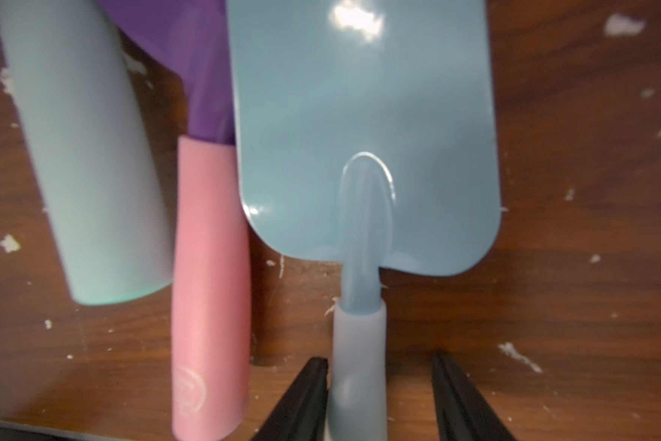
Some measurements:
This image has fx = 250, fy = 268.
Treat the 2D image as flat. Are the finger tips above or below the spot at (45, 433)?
above
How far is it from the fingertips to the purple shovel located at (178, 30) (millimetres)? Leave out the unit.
119
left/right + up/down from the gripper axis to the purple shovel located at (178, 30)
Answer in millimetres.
left 58 / up 102
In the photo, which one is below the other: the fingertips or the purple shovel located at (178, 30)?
the fingertips
